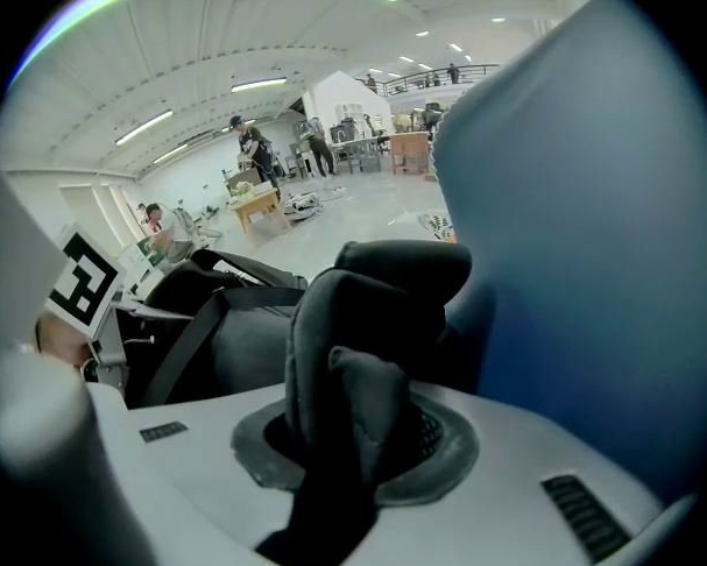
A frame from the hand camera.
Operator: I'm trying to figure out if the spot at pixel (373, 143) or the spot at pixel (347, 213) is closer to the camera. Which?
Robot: the spot at pixel (347, 213)
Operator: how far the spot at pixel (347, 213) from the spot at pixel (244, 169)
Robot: 186 cm
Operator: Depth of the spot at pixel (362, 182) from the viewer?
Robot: 292 cm
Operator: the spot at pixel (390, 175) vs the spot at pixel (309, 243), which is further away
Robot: the spot at pixel (390, 175)
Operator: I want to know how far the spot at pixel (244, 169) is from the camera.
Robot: 214 cm
